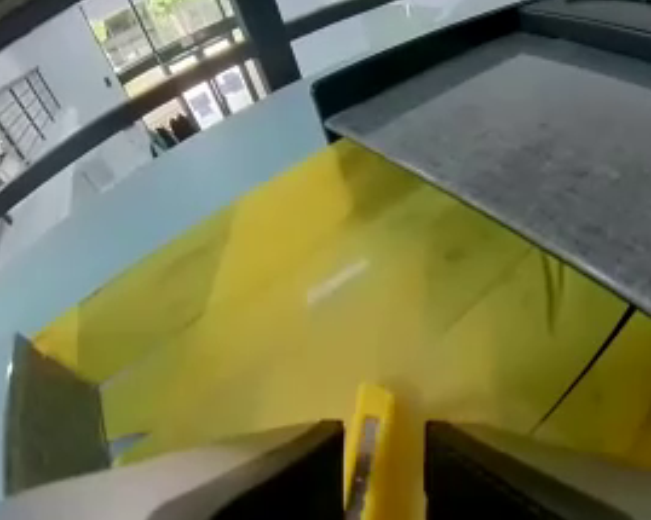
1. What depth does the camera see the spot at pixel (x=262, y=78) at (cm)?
54.6 cm
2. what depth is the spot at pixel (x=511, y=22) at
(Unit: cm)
17.6 cm
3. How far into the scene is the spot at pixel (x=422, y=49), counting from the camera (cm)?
16.5 cm
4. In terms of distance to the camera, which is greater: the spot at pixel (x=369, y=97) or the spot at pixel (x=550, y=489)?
the spot at pixel (x=369, y=97)
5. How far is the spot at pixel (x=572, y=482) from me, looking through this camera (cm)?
5.2 cm
